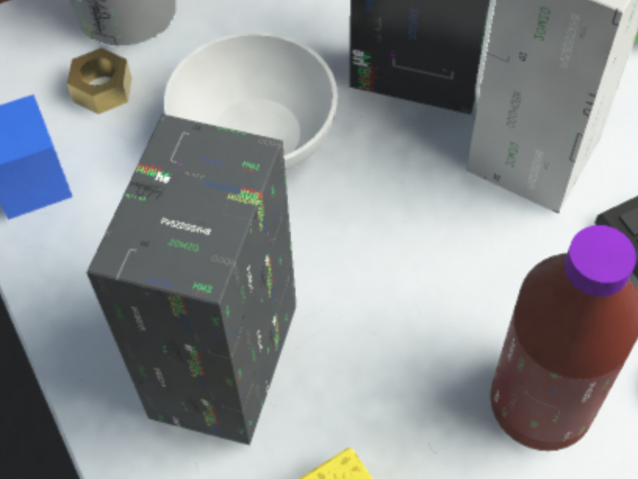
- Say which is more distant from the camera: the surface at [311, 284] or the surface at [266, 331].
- the surface at [311, 284]
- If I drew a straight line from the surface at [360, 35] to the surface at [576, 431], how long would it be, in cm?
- 29.0 cm
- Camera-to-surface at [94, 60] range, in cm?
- 72.0 cm
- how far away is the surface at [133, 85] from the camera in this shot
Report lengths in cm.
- 73.1 cm
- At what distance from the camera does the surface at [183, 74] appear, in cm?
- 68.5 cm
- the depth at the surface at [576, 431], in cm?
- 56.4 cm
